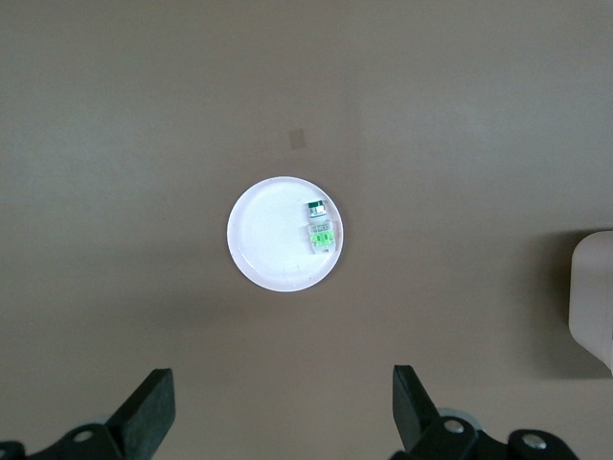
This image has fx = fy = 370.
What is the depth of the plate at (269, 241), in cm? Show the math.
Real size ~ 18.6 cm
Edges: (284, 176), (284, 291)
Size in the image = 291 - 176 = 115 px
Depth = focal length * real size / size in the image = 370 * 18.6 / 115 = 59.8 cm
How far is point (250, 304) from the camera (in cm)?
62.3
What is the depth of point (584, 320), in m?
0.56
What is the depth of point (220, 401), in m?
0.65
